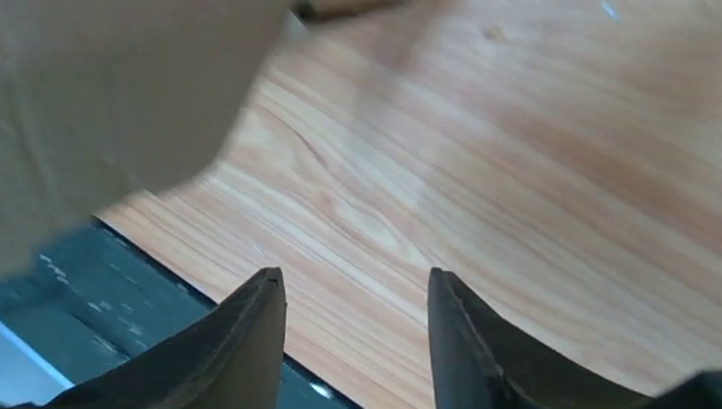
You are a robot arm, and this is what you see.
Operator: Is the point at [440, 195] further away from the camera than the point at [244, 224]?
Robot: No.
Operator: camera to the point at [241, 313] distance pls
(Unit: centimetres) Round it. Number only.
Robot: 11
Operator: distance from camera to the point at [263, 381] (centimetres)? Round it. Number only.
Robot: 13
Operator: The point at [651, 11] — depth (centimetres)? Round it. Number only.
Robot: 13
Operator: Can you tell me which is farther away, the point at [230, 79] or the point at [369, 22]?
Robot: point at [369, 22]
Operator: What's the distance between the point at [244, 224] and the point at [263, 381] (centimetres)? Round it. Number only.
Robot: 10
Operator: Length of the straight line joining the point at [241, 313] and the point at [440, 195] (centimetres)? Round it. Number only.
Robot: 8
